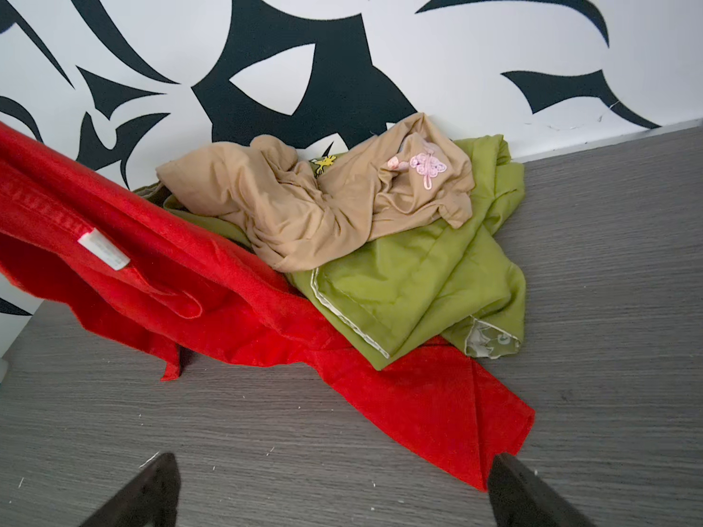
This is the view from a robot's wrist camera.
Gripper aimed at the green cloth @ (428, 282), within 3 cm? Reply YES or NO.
NO
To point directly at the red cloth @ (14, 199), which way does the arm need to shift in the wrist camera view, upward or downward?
up
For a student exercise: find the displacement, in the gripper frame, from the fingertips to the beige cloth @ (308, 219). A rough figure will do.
3 cm to the left, 1 cm up, 23 cm forward
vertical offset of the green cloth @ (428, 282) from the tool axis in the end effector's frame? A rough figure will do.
3 cm down
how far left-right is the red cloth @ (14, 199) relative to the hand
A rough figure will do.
16 cm to the left
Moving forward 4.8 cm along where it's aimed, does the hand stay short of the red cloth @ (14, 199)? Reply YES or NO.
YES
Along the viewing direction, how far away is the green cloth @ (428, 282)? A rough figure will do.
about 26 cm
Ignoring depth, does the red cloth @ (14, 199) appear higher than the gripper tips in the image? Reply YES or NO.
YES
